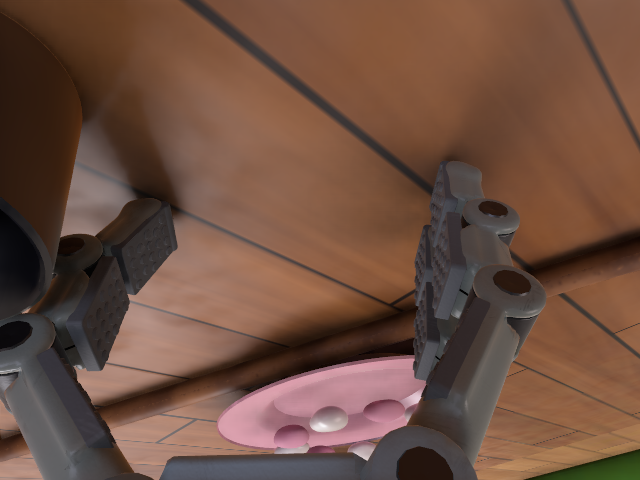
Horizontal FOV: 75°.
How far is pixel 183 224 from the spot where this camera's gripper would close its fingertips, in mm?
34

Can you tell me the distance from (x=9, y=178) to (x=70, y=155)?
27 millimetres

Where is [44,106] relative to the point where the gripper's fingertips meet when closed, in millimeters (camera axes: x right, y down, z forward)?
(-43, -19, -61)

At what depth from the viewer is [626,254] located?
0.599 ft

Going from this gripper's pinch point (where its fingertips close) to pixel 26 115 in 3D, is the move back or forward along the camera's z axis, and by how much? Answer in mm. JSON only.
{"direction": "back", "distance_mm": 67}

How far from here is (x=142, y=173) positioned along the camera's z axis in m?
0.126

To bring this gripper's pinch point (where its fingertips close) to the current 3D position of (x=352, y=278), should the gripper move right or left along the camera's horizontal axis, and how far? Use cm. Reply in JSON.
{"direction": "right", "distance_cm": 2.8}

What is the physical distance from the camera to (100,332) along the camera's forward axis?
10.1cm

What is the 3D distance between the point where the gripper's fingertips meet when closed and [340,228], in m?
0.025

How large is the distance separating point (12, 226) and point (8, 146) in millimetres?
40

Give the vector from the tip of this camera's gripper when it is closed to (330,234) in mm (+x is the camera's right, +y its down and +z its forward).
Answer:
(18, 6, 15)

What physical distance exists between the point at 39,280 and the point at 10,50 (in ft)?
0.152

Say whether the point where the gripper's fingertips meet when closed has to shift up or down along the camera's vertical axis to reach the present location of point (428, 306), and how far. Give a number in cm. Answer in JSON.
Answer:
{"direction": "down", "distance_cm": 2.7}

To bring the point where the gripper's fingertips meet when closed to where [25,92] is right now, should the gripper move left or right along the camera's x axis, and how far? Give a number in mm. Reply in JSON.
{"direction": "left", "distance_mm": 44}

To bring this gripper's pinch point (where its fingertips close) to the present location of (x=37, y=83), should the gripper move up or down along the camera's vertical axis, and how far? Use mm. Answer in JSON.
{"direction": "up", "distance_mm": 24}

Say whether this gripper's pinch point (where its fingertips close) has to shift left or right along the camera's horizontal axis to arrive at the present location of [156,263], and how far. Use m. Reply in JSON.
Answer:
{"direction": "left", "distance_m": 0.038}

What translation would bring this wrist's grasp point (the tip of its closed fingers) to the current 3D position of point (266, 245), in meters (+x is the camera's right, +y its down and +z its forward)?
(-0.007, 0.010, 0.015)

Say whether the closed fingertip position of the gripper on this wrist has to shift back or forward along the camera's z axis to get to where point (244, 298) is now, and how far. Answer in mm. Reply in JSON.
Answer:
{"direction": "forward", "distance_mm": 41}

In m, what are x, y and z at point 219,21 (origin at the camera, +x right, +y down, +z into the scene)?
(-0.023, -0.051, 0.096)

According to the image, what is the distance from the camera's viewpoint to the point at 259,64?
10.5cm
